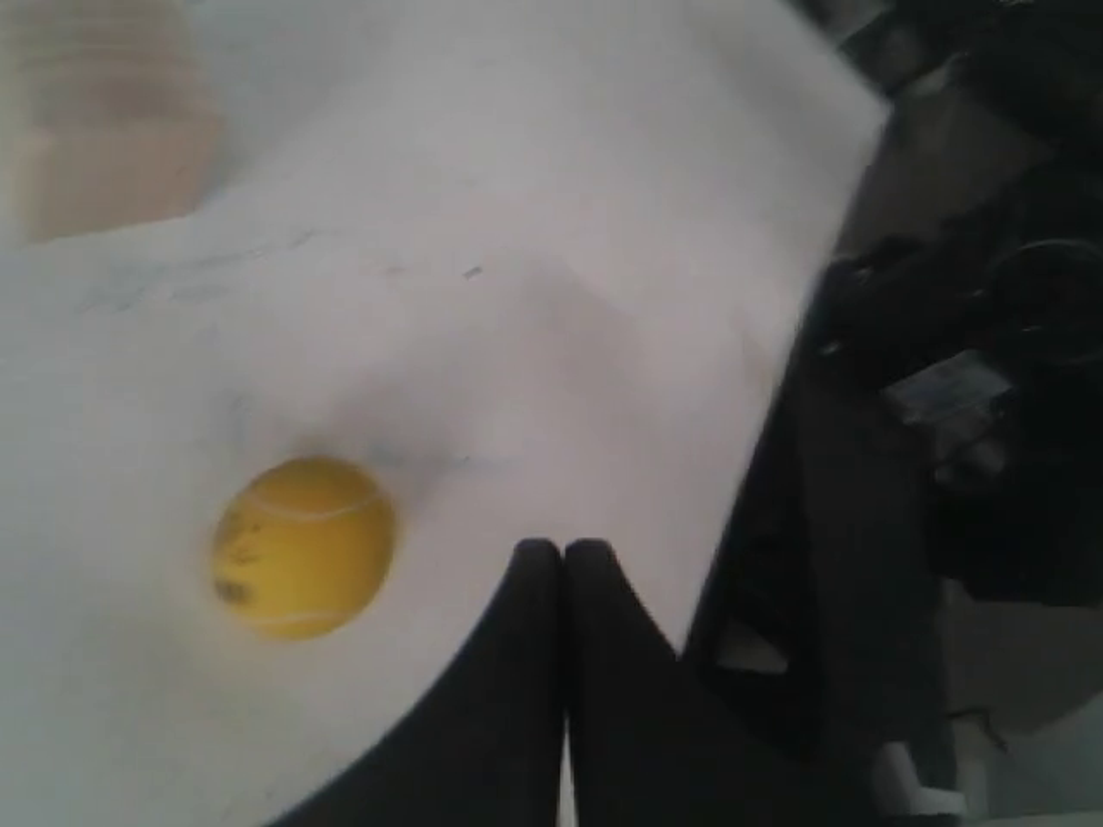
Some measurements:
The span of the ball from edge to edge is 6cm.
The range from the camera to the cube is 29cm.
